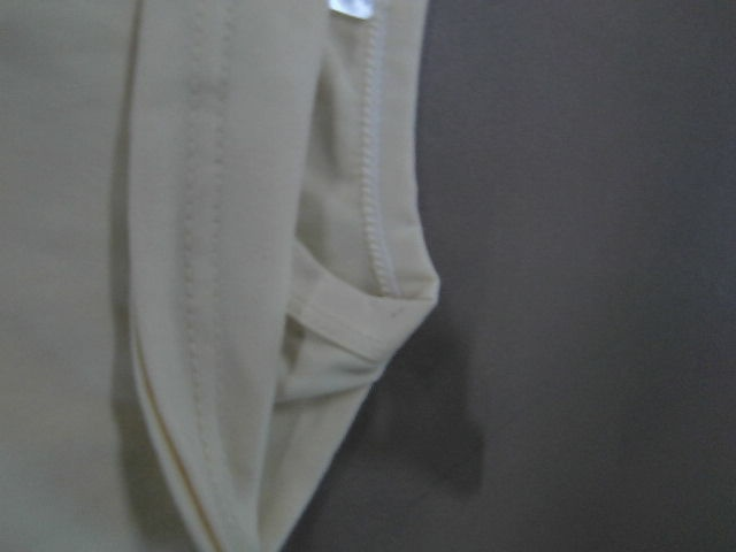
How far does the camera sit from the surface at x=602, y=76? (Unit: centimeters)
About 17.8 centimeters
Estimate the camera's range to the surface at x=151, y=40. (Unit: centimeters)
About 12.5 centimeters
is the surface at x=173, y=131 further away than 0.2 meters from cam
No
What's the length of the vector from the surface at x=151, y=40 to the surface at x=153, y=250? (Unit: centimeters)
About 4.9 centimeters
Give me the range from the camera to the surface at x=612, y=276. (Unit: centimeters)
About 18.6 centimeters
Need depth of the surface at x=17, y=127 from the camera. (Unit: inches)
About 4.6 inches
